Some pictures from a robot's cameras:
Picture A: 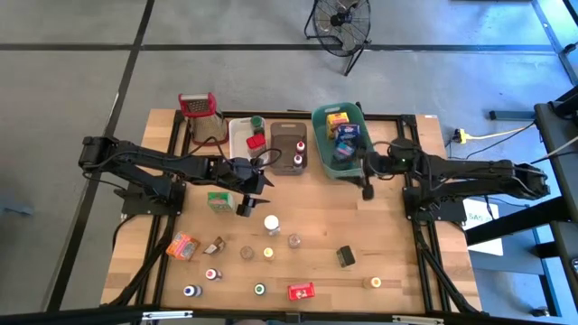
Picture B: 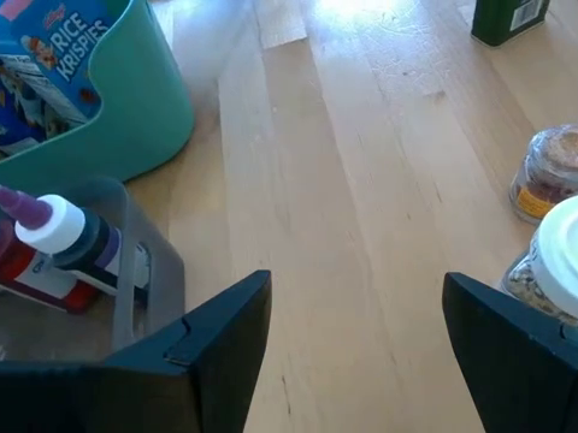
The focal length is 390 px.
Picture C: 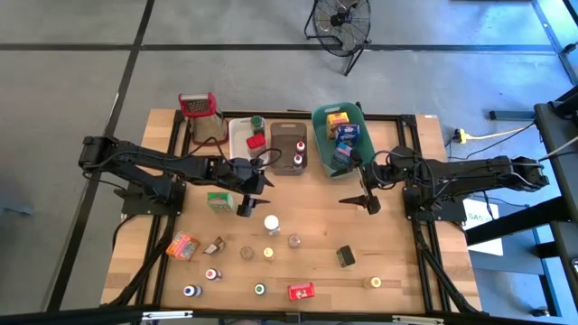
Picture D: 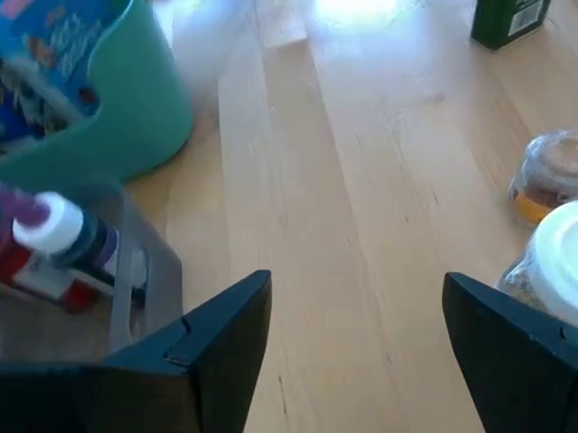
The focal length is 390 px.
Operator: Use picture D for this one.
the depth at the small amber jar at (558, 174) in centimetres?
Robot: 19.5 cm from the camera.
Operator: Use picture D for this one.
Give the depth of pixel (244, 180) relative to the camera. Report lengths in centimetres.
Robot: Estimated at 31.2 cm.
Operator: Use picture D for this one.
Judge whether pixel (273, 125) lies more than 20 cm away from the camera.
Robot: Yes.
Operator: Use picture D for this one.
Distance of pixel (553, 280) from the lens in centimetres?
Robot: I'd estimate 12.2 cm.
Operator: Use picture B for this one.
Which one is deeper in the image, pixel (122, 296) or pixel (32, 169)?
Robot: My answer is pixel (32, 169).
